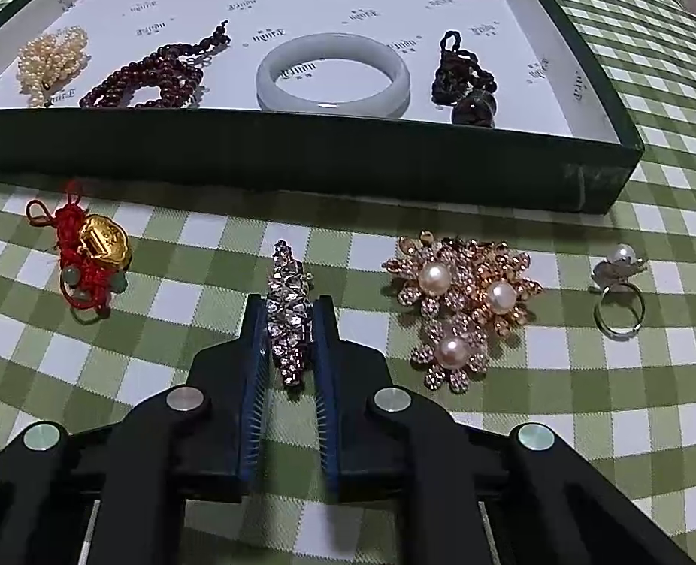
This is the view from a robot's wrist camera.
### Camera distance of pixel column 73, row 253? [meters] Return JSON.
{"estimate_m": 0.133}

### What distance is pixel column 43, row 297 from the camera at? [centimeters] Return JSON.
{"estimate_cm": 13.4}

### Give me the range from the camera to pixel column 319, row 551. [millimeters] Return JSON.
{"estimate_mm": 103}

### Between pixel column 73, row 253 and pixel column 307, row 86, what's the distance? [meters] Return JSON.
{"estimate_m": 0.127}

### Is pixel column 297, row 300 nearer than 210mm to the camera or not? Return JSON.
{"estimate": true}

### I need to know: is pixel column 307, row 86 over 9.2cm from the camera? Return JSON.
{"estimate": true}

